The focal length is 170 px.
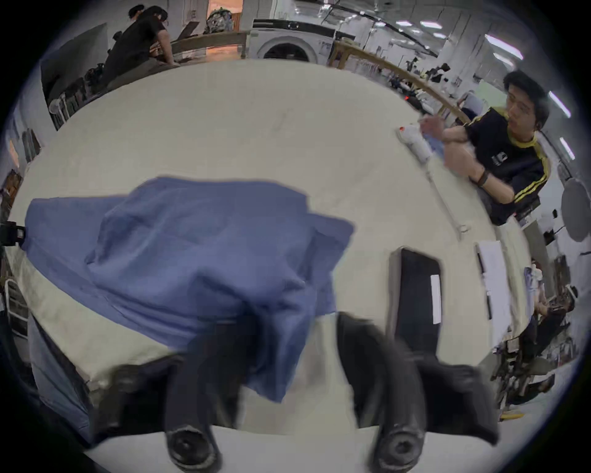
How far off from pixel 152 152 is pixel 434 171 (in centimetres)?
51.4

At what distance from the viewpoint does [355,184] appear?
0.669 feet

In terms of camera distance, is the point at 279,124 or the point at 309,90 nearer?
the point at 279,124

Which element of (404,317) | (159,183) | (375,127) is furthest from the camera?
(375,127)

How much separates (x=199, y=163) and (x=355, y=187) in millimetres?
192

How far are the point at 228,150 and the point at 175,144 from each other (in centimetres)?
9.0

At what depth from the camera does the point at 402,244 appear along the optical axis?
0.579ft

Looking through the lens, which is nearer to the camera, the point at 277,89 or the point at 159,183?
the point at 159,183

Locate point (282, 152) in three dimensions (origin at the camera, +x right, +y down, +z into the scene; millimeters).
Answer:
(-16, -107, 207)

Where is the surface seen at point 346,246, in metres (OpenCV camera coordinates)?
(0.048, 0.009, 0.161)

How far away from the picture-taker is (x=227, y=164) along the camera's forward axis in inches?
7.28

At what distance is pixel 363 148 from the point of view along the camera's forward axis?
248mm

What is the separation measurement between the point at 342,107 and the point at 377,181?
0.245 meters

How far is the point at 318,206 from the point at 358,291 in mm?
93

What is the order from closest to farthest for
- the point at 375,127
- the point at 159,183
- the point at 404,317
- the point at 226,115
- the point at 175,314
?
the point at 175,314 < the point at 404,317 < the point at 159,183 < the point at 226,115 < the point at 375,127

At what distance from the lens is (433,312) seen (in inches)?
5.45

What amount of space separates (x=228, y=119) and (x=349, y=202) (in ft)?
0.755

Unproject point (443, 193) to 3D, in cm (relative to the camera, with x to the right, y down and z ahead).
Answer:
(28.3, -8.2, 25.0)

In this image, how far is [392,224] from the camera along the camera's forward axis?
0.187m

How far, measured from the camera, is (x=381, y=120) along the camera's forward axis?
337 millimetres

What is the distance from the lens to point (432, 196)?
0.771 ft

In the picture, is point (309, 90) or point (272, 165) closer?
point (272, 165)

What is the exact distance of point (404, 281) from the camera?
148mm
